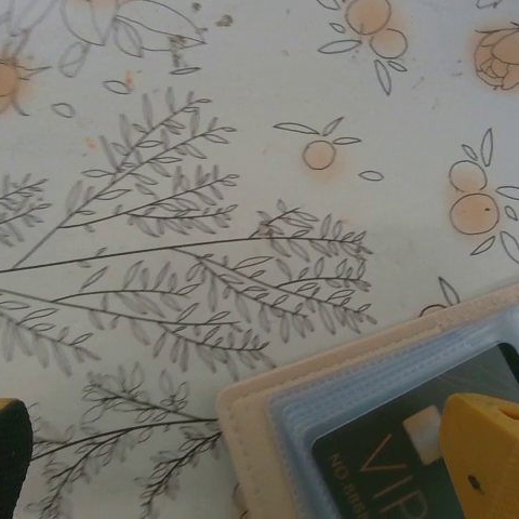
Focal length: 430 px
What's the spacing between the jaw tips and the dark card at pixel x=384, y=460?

About 3.6cm.

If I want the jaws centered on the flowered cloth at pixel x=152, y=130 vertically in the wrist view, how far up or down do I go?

5.4cm up.

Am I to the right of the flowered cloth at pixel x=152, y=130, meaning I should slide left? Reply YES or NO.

YES.

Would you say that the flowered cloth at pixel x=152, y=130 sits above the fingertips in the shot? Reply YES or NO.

YES.

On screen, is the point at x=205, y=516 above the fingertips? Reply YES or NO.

NO.

